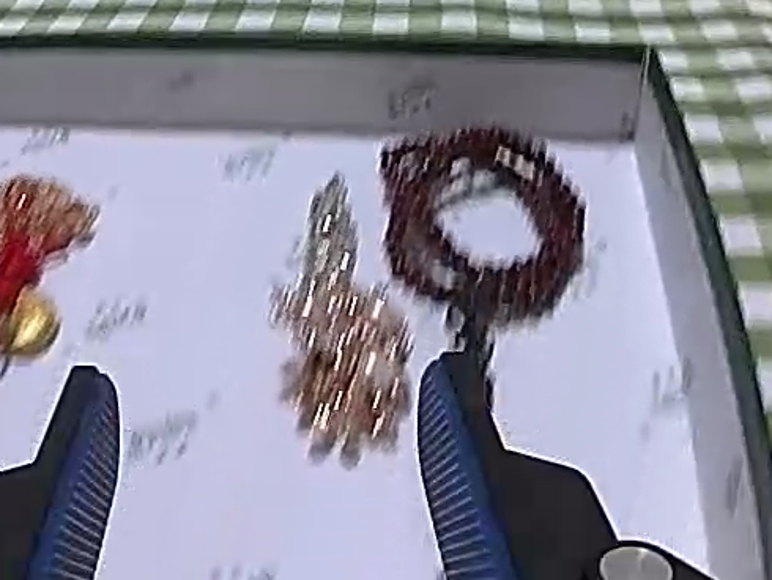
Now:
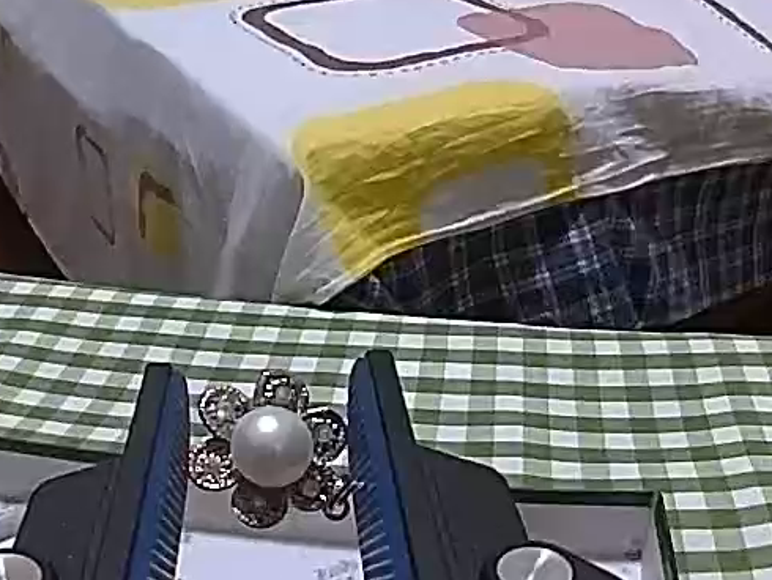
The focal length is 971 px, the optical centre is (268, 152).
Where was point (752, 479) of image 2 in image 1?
[756, 73]
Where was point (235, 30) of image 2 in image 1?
out of view
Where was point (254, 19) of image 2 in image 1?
out of view
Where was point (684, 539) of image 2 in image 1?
[684, 127]
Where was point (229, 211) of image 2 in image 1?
out of view
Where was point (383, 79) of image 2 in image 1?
out of view
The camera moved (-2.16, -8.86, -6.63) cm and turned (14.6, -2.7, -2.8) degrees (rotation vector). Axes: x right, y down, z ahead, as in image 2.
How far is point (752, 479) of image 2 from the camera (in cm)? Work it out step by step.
Same point in image 1: (756, 73)
Lens distortion: too large to triangulate
Depth ≈ 39.4 cm
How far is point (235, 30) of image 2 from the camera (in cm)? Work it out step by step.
Same point in image 1: out of view, so can't triangulate
Depth ≈ 82.8 cm
